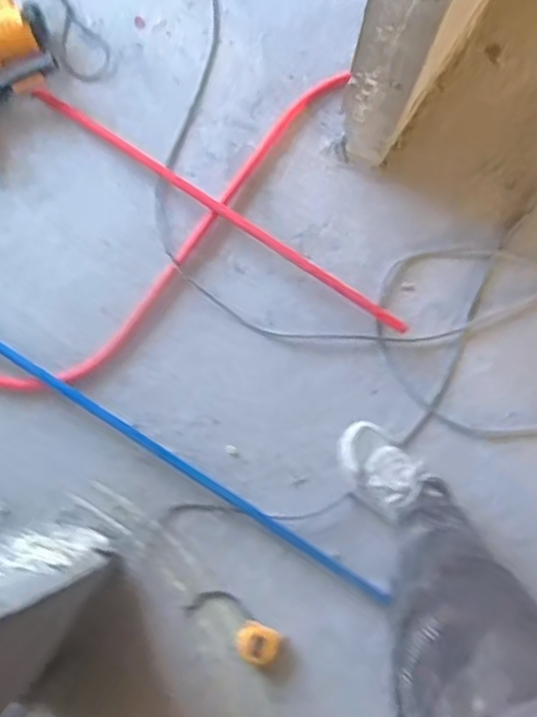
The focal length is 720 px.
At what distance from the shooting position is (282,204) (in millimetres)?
1431

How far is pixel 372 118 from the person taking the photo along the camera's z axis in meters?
1.279

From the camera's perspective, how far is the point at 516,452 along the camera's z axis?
135.8 cm

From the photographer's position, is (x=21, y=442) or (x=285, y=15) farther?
(x=285, y=15)

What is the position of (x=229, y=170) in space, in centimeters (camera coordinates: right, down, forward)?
(-8.0, -38.0, 143.4)

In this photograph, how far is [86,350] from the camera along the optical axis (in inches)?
54.10

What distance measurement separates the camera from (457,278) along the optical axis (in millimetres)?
1447

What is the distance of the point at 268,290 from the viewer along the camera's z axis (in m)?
1.414

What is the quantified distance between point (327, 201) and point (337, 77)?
267 mm

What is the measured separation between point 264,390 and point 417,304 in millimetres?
350

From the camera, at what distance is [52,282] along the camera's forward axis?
4.673 ft

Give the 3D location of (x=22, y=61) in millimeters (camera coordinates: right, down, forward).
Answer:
(-506, -610, 1432)

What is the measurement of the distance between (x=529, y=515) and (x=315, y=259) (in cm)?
61.4

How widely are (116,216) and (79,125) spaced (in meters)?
0.209

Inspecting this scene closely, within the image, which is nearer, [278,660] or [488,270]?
[278,660]

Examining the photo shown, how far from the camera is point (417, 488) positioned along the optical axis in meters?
1.240

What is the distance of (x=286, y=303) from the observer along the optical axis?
1.411m

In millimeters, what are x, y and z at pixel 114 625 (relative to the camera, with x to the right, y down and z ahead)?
(-276, 478, 1304)

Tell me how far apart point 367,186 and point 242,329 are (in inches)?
15.40

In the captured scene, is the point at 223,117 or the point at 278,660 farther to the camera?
the point at 223,117

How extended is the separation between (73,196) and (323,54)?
0.611 meters
